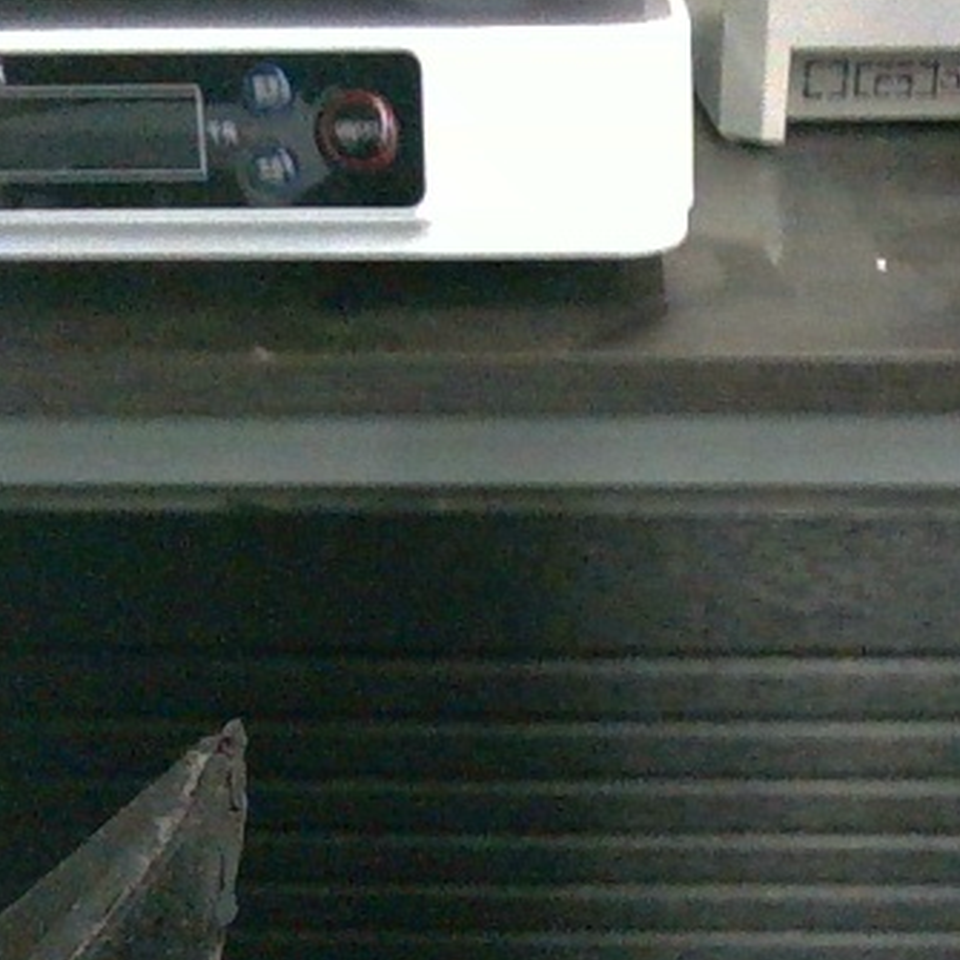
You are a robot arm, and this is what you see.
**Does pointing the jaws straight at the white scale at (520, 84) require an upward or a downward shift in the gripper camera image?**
up

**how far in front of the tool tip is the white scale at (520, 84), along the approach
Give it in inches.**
8.2 inches

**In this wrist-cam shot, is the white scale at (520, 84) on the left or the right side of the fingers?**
left

